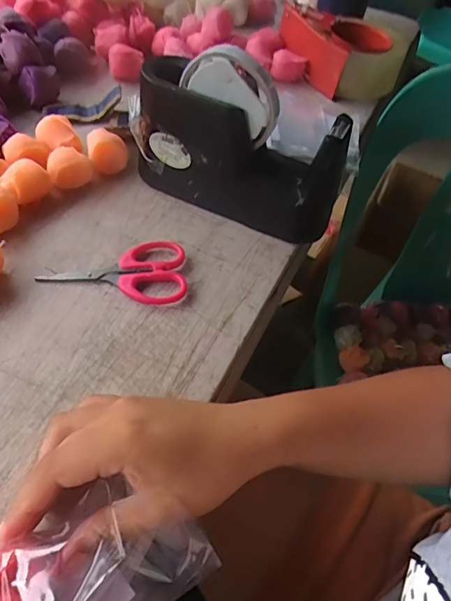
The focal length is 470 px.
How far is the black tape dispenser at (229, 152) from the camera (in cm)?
40.0
